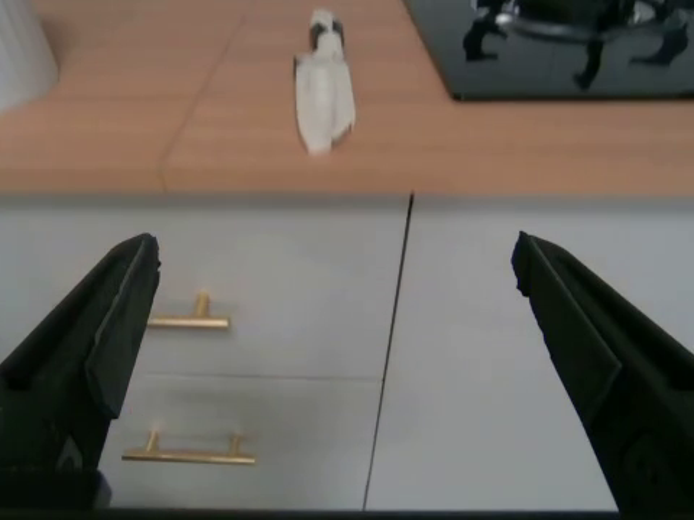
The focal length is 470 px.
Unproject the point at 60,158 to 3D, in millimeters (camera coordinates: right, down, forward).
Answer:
(-188, -67, 295)

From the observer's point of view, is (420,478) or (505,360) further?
(420,478)

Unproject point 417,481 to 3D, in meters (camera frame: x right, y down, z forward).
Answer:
(0.100, 0.323, 0.700)

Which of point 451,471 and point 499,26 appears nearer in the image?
point 499,26

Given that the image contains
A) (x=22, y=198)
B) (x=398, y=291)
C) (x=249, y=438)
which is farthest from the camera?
(x=249, y=438)

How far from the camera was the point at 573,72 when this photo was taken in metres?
0.423

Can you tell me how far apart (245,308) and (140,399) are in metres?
0.207

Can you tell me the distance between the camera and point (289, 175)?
29.7cm

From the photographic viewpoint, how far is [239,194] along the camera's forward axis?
30.5cm

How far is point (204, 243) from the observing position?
0.352 metres

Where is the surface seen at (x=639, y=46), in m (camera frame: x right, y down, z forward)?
(0.276, -0.202, 0.473)

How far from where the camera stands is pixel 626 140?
0.350 metres

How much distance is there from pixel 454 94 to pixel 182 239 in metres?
0.238

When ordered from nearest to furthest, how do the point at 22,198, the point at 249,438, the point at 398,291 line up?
the point at 22,198 → the point at 398,291 → the point at 249,438

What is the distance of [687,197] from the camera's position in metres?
0.329

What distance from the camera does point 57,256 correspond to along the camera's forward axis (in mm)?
351

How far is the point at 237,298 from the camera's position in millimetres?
400

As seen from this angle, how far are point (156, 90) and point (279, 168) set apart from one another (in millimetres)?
164

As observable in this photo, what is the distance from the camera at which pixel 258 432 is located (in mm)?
572

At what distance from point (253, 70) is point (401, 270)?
0.222 metres

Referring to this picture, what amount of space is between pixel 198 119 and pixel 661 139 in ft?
1.092

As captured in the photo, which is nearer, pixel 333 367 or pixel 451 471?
pixel 333 367

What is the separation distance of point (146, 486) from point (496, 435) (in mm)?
512
